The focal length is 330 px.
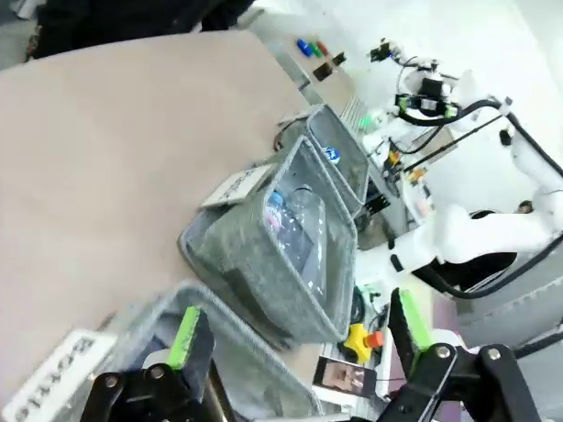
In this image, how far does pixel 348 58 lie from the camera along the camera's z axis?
2.914 m

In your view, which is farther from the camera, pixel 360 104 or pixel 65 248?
pixel 360 104

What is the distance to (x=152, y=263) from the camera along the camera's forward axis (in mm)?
344

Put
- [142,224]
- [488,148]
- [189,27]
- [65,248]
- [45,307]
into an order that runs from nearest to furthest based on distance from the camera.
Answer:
[45,307] < [65,248] < [142,224] < [189,27] < [488,148]

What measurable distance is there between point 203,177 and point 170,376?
405 mm

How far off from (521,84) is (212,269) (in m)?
3.169

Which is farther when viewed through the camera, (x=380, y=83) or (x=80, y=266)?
(x=380, y=83)

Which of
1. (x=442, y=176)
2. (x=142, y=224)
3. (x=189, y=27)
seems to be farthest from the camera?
(x=442, y=176)

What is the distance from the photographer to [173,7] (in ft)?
1.767

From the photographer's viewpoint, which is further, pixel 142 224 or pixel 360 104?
pixel 360 104

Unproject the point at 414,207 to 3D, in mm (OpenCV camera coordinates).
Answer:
(882, -24, 2082)

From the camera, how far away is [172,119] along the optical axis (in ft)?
1.564

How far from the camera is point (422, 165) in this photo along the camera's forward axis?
7.294ft

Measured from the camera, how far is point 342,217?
0.625 m

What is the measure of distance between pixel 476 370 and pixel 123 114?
0.457 meters

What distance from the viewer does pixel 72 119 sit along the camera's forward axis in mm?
331

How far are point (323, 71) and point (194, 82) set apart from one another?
1481mm

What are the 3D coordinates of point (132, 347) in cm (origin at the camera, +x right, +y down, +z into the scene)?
(-10.5, 9.5, 20.5)

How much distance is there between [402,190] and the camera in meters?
2.039

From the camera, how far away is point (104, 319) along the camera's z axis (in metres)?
0.270

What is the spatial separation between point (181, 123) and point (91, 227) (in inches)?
9.61

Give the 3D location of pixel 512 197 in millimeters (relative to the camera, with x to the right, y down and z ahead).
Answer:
(2363, -150, 2839)

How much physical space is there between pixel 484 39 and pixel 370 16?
41.47 inches
